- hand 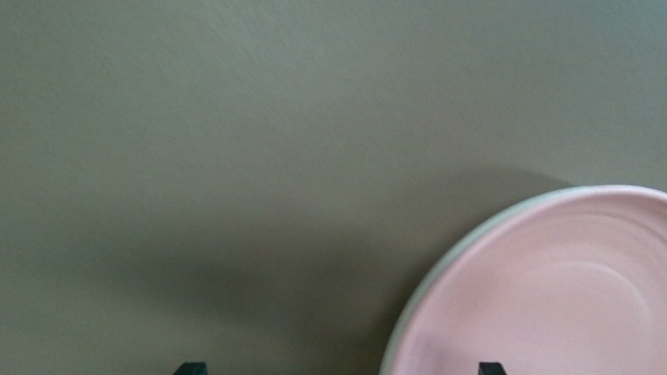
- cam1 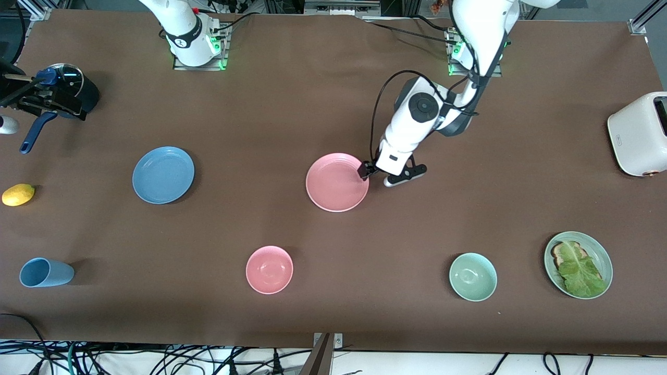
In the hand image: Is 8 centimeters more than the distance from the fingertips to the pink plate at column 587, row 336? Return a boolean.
false
